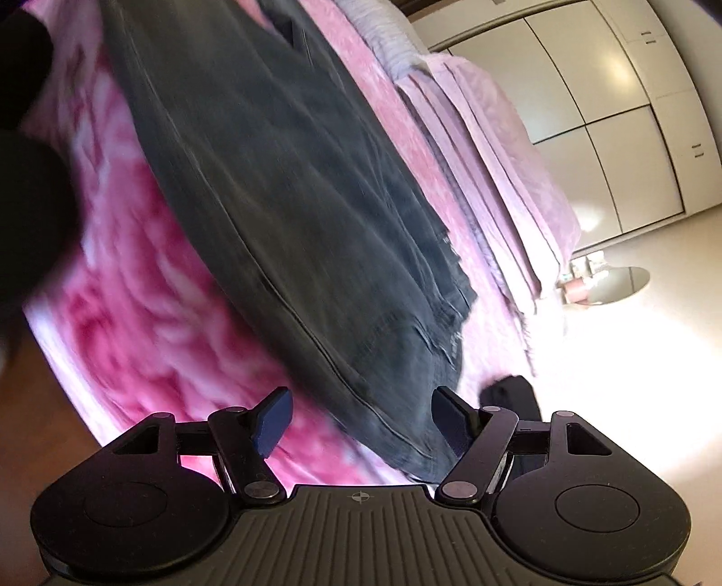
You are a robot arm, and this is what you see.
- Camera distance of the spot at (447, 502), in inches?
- 2.1 in.
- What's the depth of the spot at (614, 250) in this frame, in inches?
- 65.9 in.
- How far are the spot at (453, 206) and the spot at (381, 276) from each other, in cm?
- 57.8 cm.
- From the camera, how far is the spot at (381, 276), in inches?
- 9.8 in.
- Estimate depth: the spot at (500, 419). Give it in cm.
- 8.2 cm.
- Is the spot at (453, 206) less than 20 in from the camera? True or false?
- False.
